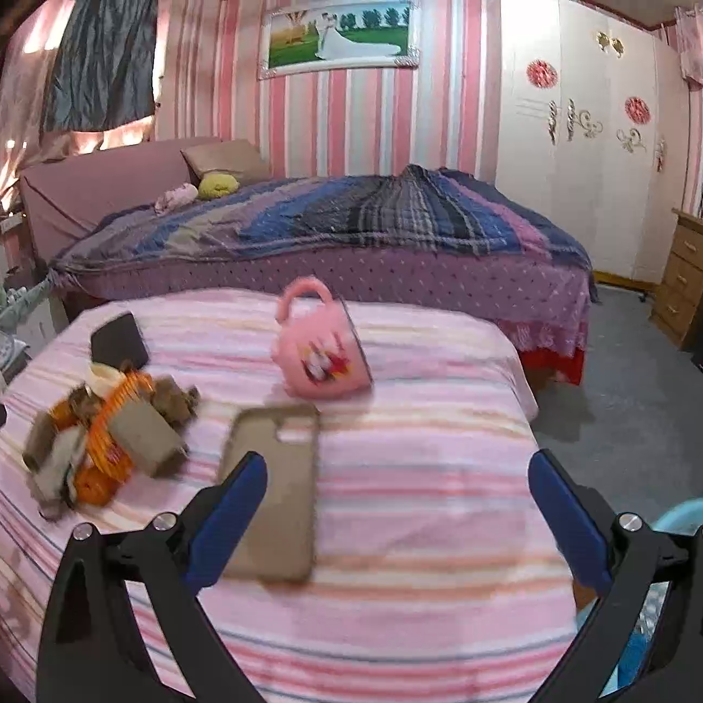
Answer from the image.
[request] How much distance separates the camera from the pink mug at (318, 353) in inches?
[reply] Close to 10.1 inches.
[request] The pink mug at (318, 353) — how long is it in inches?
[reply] Best guess, 4.1 inches.
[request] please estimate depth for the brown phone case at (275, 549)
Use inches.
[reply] Maybe 6.7 inches.
